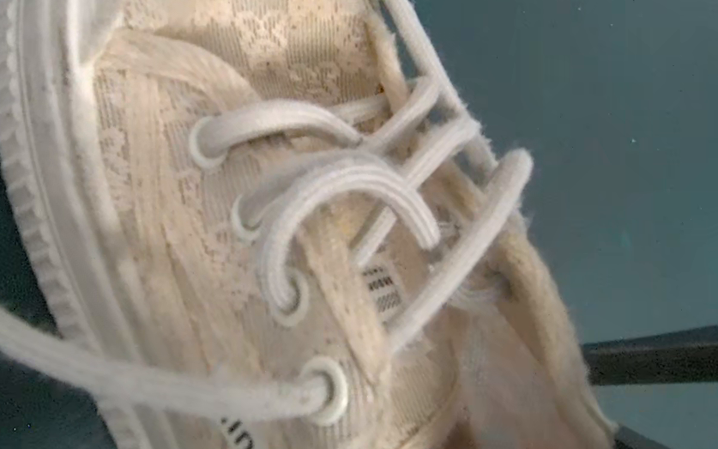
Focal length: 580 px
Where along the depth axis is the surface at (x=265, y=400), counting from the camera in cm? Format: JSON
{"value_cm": 8.7}
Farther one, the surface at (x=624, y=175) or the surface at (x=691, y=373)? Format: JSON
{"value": "surface at (x=624, y=175)"}
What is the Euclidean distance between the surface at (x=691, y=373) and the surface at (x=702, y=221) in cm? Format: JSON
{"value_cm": 22.1}
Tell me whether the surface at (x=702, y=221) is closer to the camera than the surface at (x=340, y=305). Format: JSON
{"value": false}
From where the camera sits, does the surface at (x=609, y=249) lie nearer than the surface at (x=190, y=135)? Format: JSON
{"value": false}
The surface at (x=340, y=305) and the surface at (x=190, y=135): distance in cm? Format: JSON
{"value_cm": 4.3}
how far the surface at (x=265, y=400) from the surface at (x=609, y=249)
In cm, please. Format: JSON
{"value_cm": 23.9}
